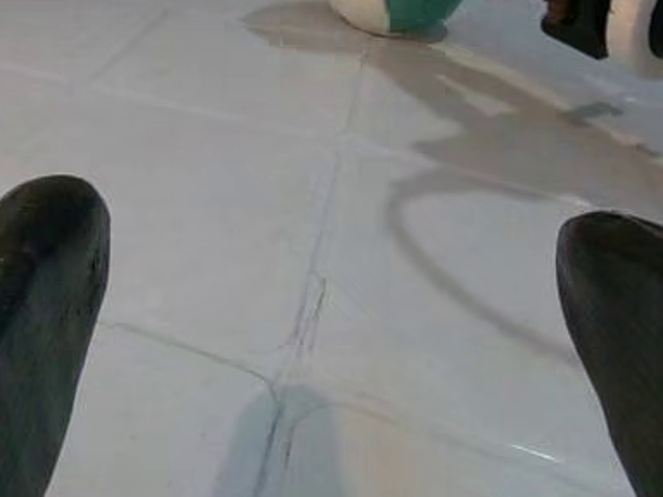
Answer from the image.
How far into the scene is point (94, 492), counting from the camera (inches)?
5.2in

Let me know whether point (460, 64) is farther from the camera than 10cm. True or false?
true

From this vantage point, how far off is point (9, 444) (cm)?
6.9cm

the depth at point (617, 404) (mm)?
88mm

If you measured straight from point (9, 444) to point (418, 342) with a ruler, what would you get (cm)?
11.9cm

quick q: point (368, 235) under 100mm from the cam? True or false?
false

